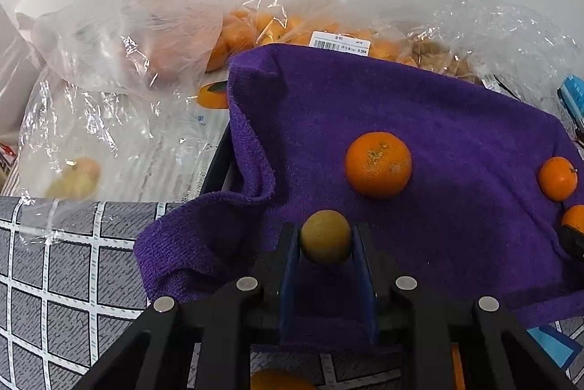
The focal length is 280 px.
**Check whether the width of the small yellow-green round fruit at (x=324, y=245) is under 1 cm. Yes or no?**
No

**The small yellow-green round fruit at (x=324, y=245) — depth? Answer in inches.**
The depth is 4.2 in.

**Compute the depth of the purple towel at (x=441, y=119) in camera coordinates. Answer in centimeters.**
I'd estimate 23.4 cm.

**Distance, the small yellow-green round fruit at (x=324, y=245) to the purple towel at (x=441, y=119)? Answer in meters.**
roughly 0.182 m

